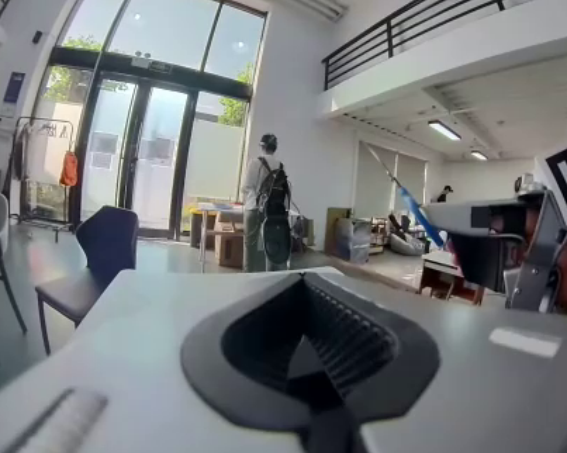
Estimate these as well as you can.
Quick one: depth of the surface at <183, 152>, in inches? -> Its depth is about 120.1 in.
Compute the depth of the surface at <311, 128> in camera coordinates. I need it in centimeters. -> Roughly 369.9 cm from the viewpoint.
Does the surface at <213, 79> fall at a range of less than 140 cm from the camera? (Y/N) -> N
